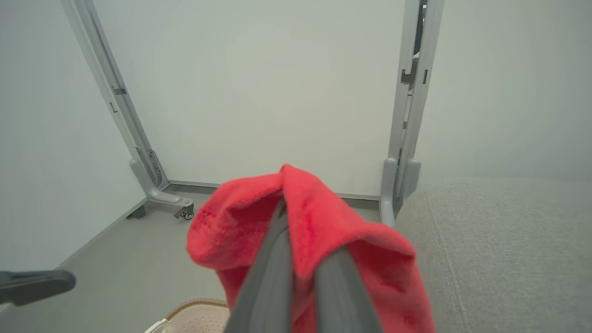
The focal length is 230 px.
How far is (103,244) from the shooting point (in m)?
0.84

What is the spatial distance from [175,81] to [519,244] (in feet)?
3.12

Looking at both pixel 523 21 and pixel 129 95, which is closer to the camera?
pixel 523 21

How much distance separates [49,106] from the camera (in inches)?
23.86

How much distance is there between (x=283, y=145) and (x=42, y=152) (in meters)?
0.69

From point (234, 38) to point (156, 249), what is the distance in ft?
2.48

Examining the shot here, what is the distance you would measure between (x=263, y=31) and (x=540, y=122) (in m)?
0.79

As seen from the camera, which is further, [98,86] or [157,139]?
[157,139]

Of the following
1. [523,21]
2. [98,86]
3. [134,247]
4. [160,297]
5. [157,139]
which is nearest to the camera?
[523,21]

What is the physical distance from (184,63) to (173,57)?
0.04m

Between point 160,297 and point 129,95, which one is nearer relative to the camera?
point 160,297

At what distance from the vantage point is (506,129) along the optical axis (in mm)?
600

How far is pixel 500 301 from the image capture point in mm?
230

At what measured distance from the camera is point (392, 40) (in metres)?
0.57

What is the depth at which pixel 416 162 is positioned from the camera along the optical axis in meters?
0.70

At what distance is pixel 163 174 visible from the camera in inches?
40.35

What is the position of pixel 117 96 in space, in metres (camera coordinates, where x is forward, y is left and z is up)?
(0.825, 0.658, 0.253)

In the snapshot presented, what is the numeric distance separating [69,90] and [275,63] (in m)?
0.62

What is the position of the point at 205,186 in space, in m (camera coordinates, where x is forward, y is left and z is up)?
(1.014, 0.399, -0.097)

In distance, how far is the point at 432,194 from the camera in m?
0.42

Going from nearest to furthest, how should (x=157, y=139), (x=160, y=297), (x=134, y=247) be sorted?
1. (x=160, y=297)
2. (x=134, y=247)
3. (x=157, y=139)

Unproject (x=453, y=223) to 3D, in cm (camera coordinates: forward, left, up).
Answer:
(33.9, -24.0, -8.8)

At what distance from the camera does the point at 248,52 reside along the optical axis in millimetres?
674
